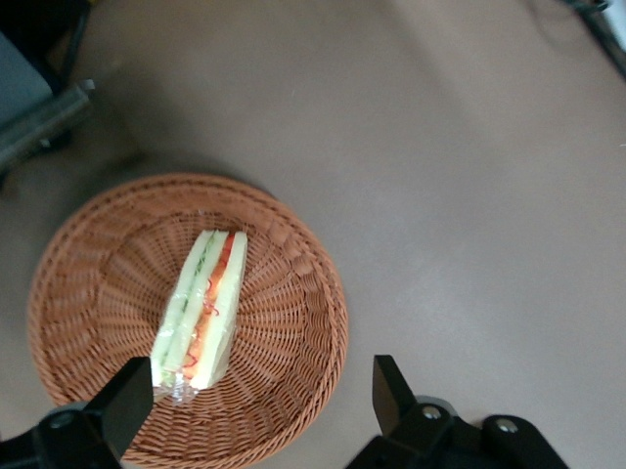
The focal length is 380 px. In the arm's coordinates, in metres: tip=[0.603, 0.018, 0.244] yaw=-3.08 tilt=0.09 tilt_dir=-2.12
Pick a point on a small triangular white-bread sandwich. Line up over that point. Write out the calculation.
Small triangular white-bread sandwich: pixel (202, 312)
Spot straight below the gripper: (291, 269)
Gap right in the picture ≈ -0.071 m
Gap up in the picture ≈ -0.020 m
Picture right, in the arm's axes = (cos(yaw), sin(yaw)) = (cos(-3.08), sin(-3.08)) = (-0.998, -0.062)
Picture up, in the arm's axes = (-sin(yaw), cos(yaw)) = (0.062, -0.998)
Move = gap right × picture right + gap up × picture up = -0.071 × (-0.998, -0.062) + (-0.020) × (0.062, -0.998) = (0.070, 0.024) m
New position = tip + move = (0.603, 0.018) + (0.070, 0.024) = (0.673, 0.042) m
Length of the move = √(0.070² + 0.024²) = 0.074 m
Lined up already (within 0.02 m)? 0.074 ≥ 0.02, so no
